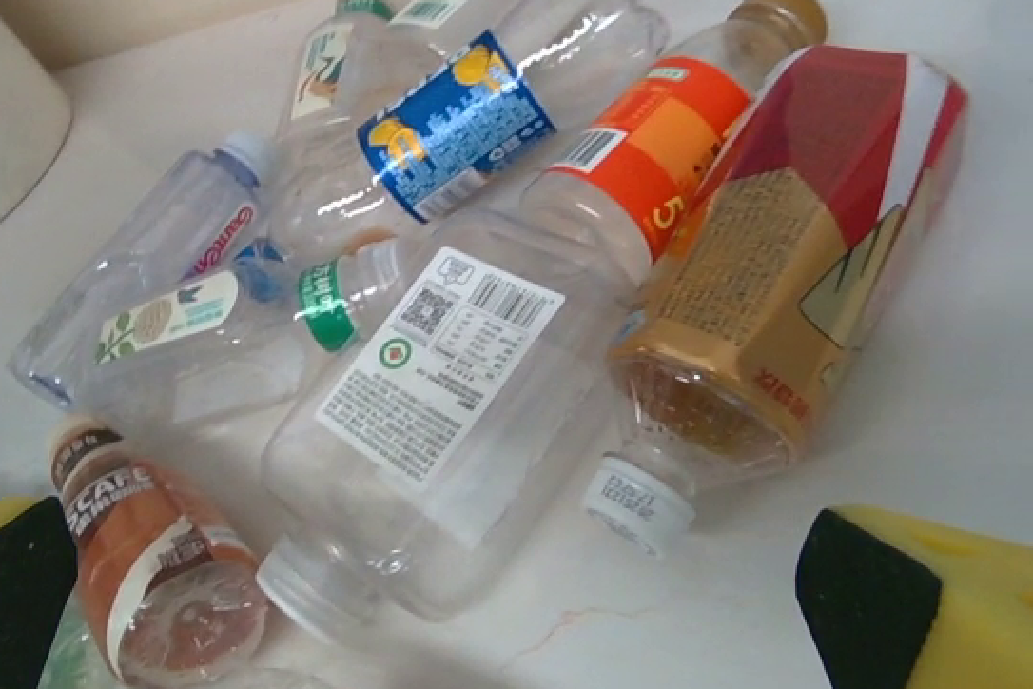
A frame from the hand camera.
Along the camera's left-right direction, which way would the red-and-tan tea bottle at [790, 252] have to move to get farther from the brown coffee bottle at [134, 566]: left or right? Right
In the camera image, which one lacks the other on its right side: the red-and-tan tea bottle at [790, 252] or the brown coffee bottle at [134, 566]? The red-and-tan tea bottle
A scan reads the image's pixels row by row starting from the bottom. Which does it reach first, the red-and-tan tea bottle at [790, 252] or the brown coffee bottle at [134, 566]? The brown coffee bottle
